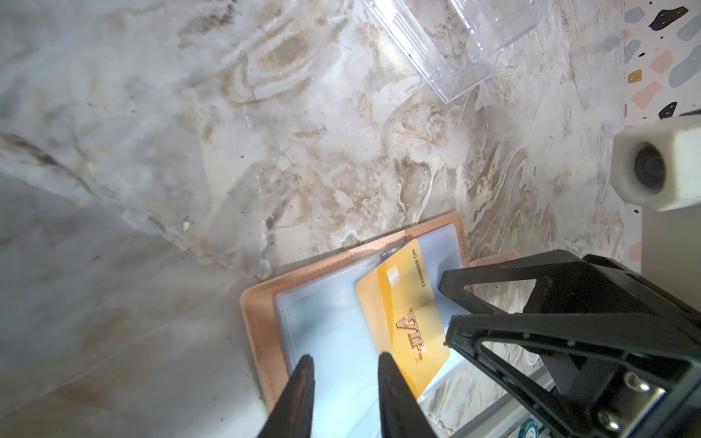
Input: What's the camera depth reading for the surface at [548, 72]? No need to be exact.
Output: around 0.28 meters
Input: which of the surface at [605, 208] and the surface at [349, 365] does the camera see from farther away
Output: the surface at [605, 208]
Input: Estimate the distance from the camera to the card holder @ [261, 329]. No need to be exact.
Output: around 0.11 meters
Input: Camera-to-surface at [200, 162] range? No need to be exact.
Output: around 0.10 meters
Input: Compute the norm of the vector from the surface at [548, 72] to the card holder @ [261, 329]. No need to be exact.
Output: around 0.38 meters
